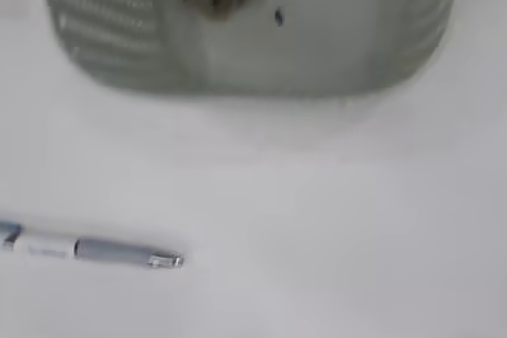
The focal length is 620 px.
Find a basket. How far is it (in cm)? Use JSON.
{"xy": [258, 31], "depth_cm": 31.7}
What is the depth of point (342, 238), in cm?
32.1
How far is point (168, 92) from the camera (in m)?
0.28
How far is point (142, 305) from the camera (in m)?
0.34
